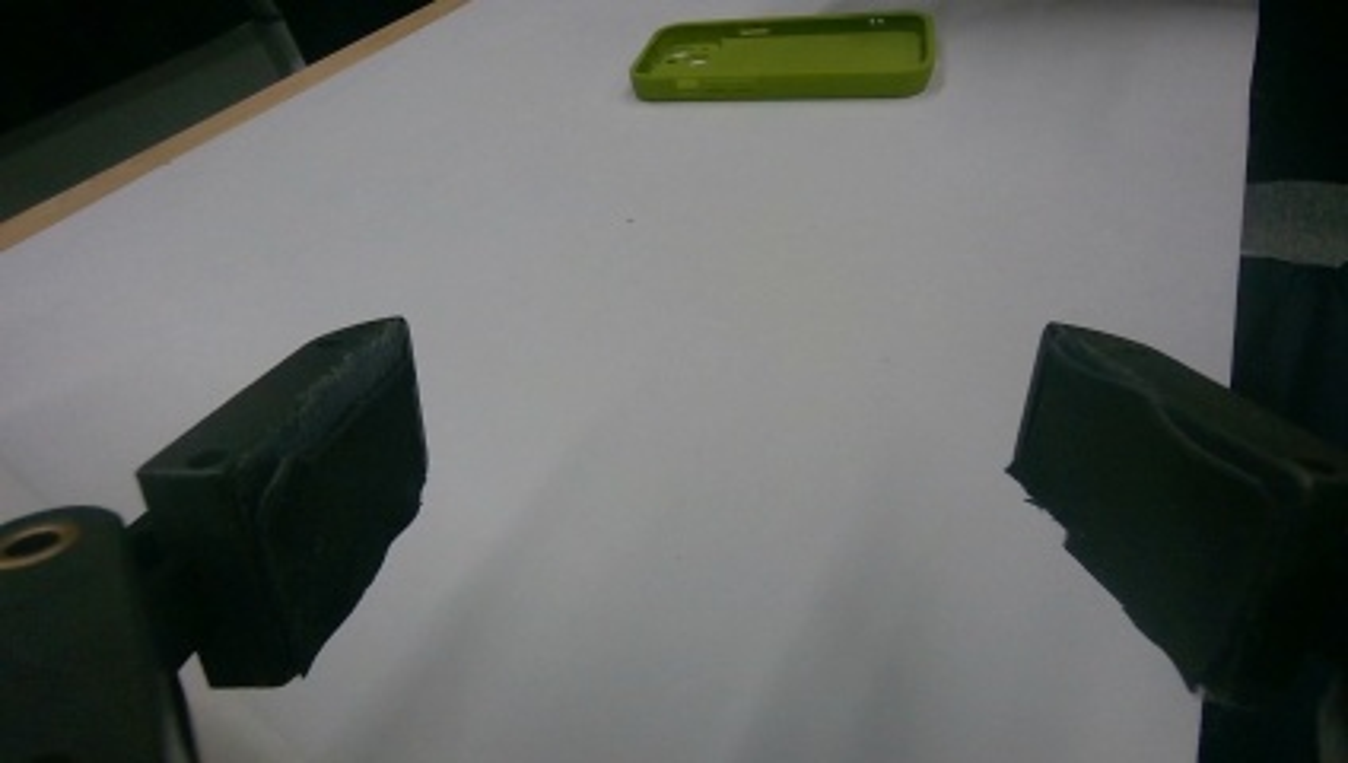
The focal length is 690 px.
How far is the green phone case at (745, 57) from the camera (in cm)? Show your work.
Physical span ≈ 16.0 cm
Opposite edges: (637, 60), (932, 54)
Span in the image = sqrt((932 - 637)^2 + (60 - 54)^2) = 295 px
Distance from the camera = focal length * physical span / span in the image = 690 * 16.0 / 295 = 37.4 cm
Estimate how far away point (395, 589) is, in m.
0.179
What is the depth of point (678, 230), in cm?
27.9
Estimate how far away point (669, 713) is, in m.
0.149
